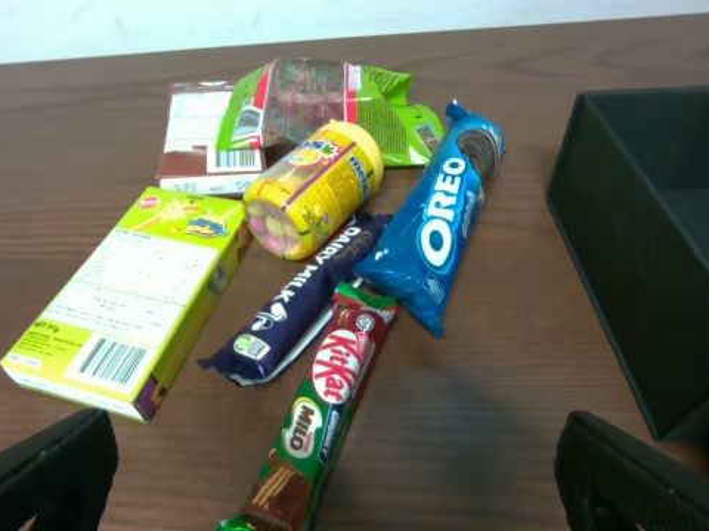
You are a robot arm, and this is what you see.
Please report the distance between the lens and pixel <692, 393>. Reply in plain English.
The z-distance from the camera to pixel <692, 393> is 19.9 cm.
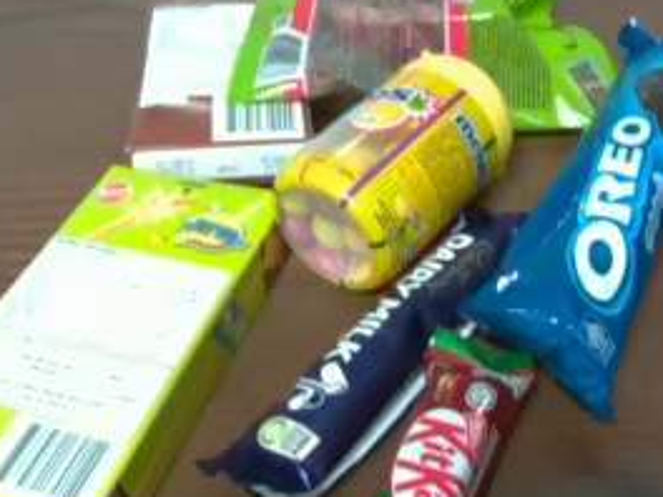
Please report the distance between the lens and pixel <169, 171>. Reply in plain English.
The z-distance from the camera to pixel <169, 171> is 34.4 cm.
